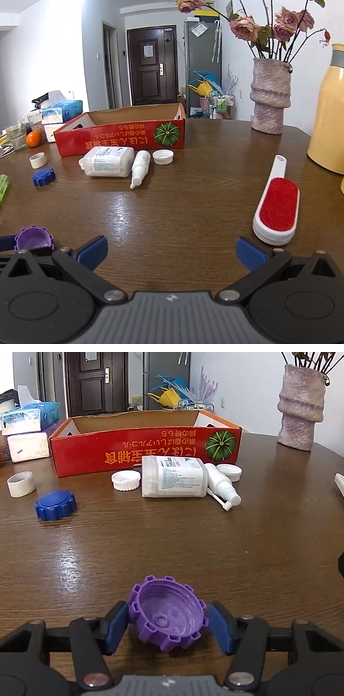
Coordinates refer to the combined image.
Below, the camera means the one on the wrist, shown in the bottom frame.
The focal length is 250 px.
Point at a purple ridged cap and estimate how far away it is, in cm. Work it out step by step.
Pixel: (168, 617)
Edge pixels: (129, 596), (201, 630)
Size in the image = sqrt((201 - 129)^2 + (630 - 596)^2) = 80 px
Actual size ≈ 5.0 cm
Distance from the camera = focal length * actual size / size in the image = 250 * 5.0 / 80 = 15.6 cm
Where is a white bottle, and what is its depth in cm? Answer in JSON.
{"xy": [174, 477], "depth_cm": 29.8}
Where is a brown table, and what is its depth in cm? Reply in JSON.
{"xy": [204, 540], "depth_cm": 25.4}
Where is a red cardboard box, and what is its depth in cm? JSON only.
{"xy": [144, 447], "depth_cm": 38.4}
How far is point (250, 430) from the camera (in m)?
1.39
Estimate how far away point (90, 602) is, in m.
0.19
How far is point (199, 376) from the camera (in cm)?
218.4
